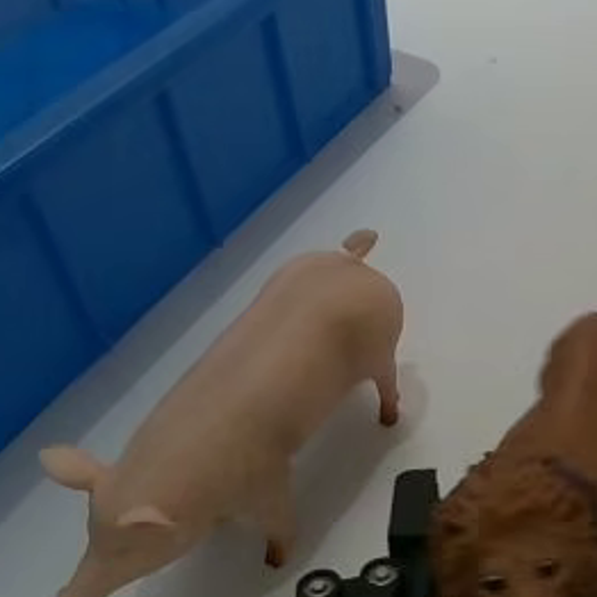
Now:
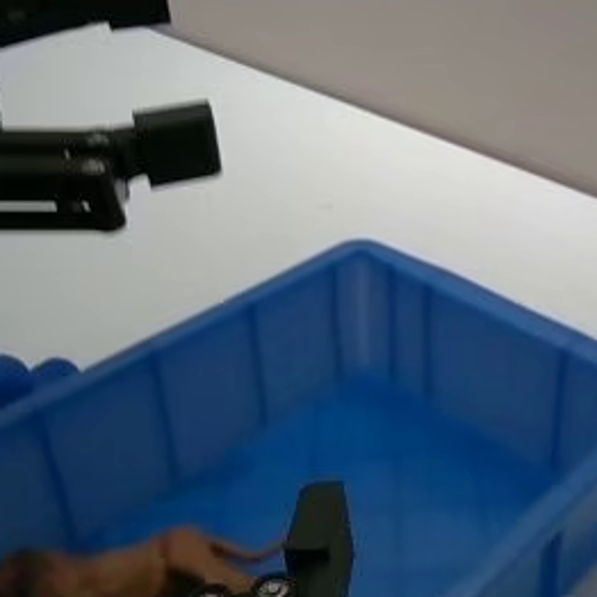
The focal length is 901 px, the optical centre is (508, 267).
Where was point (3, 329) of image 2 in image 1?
out of view
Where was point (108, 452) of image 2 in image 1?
out of view
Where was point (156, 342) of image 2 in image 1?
out of view
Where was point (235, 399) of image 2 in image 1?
out of view
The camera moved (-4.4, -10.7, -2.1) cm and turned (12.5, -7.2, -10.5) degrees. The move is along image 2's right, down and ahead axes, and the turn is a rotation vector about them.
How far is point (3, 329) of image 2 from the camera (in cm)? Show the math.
Same point in image 1: out of view, so can't triangulate
Depth ≈ 46.1 cm
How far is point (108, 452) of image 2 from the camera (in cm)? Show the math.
Same point in image 1: out of view, so can't triangulate
Depth ≈ 34.0 cm
